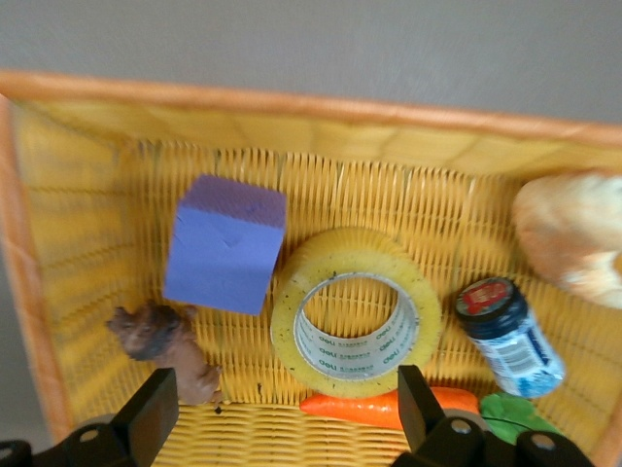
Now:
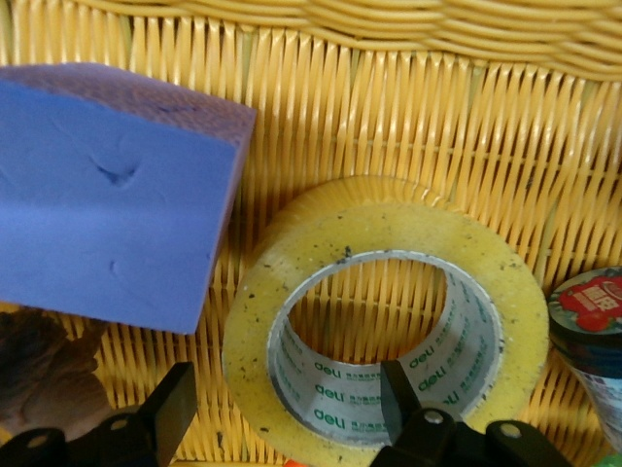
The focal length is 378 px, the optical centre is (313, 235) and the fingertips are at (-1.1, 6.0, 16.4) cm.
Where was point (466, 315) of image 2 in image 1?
[404, 307]
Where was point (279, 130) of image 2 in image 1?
[298, 204]
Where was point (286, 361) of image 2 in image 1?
[303, 333]
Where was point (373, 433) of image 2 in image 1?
[352, 372]
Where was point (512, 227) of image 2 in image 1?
[435, 254]
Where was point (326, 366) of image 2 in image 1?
[325, 338]
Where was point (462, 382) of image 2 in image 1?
[401, 343]
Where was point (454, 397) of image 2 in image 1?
[396, 351]
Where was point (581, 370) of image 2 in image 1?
[471, 337]
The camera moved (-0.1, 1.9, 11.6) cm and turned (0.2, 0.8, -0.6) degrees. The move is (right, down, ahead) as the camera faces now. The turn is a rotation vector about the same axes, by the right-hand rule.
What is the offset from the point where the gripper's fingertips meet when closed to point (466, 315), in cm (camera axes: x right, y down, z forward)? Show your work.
Match in image 1: (404, 307)
Lens distortion: small
With the camera's turn undone = (404, 307) rotated by (-0.2, -0.8, 0.6) degrees = (398, 309)
Disparity in x = 398 - 466 = -68 px
Pixels from centre = 398 - 313 = 85 px
Depth = (focal length * move right - pixels from centre * move ahead) / disparity = (378 * (-0.1) - 85 * 11.6) / (-68) = (-37.8 - 986) / (-68) = -1023.8 / (-68) = 15.1 cm
Right of the camera = (x - centre x) * depth / focal length = (466 - 313) * 15.1 / 378 = 6.1 cm
Down from the camera = (y - centre y) * depth / focal length = (315 - 235) * 15.1 / 378 = 3.2 cm
From the fingertips = (right, down, depth) - fingertips = (6.1, 3.2, 15.1) - (-1.1, 6.0, 16.4) = (7.2, -2.8, -1.3) cm
Would the fingertips close on that exact spot? no
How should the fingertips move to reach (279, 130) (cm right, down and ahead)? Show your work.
Match in image 1: (298, 204)
Lens distortion: small
With the camera's turn undone = (298, 204) rotated by (-0.2, -0.8, 0.6) degrees = (293, 205)
Disparity in y = 205 - 130 = 75 px
Pixels from centre = 205 - 235 = -30 px
Depth = (focal length * move down - pixels from centre * move ahead) / disparity = (378 * 1.9 - (-30) * 11.6) / 75 = (718.2 - (-348)) / 75 = 1066.2 / 75 = 14.2 cm
Right of the camera = (x - centre x) * depth / focal length = (279 - 313) * 14.2 / 378 = -1.3 cm
Down from the camera = (y - centre y) * depth / focal length = (130 - 235) * 14.2 / 378 = -3.9 cm
From the fingertips = (right, down, depth) - fingertips = (-1.3, -3.9, 14.2) - (-1.1, 6.0, 16.4) = (-0.2, -9.9, -2.2) cm
Would the fingertips close on that exact spot? no
